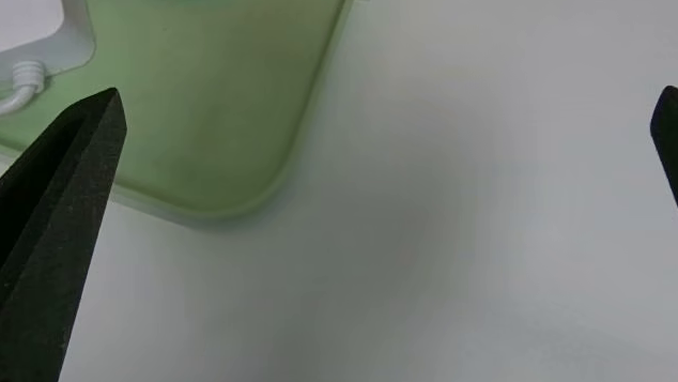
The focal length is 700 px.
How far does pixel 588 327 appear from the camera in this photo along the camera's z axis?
256mm

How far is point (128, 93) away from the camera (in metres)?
0.281

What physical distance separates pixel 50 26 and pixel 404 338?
17.6 centimetres

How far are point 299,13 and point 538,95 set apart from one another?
102mm

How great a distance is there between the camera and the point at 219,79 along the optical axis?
280 millimetres

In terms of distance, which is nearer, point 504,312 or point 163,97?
point 504,312

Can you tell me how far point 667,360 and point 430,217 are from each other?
0.097 m

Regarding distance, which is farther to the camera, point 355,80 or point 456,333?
point 355,80

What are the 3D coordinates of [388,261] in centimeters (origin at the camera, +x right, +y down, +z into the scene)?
(1.8, 2.6, 26.4)

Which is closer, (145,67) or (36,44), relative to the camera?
(36,44)

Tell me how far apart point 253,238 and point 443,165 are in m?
0.078

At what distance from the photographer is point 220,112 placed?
0.277 m

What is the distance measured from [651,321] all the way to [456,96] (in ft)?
0.357

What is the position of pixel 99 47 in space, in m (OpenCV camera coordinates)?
(-0.100, -0.060, 0.286)

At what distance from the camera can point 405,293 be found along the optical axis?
0.261m

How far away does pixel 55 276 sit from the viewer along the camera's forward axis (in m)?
0.090

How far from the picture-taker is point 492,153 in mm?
270

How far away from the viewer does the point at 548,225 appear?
0.864 ft

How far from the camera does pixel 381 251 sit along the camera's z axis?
0.869 ft

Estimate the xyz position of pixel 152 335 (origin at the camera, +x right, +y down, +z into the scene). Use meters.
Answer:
(-0.070, 0.054, 0.264)
